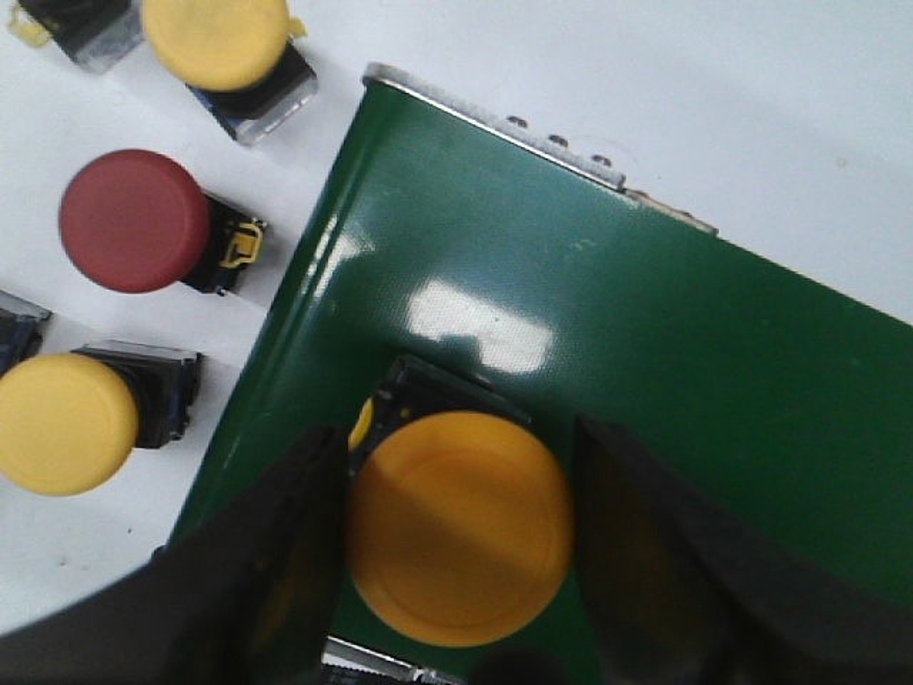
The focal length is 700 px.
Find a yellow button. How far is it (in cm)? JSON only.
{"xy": [67, 410], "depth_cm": 18.4}
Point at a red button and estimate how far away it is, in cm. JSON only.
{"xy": [134, 213], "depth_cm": 18.3}
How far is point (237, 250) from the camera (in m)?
0.223
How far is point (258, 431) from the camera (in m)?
0.195
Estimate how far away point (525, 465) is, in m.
0.119
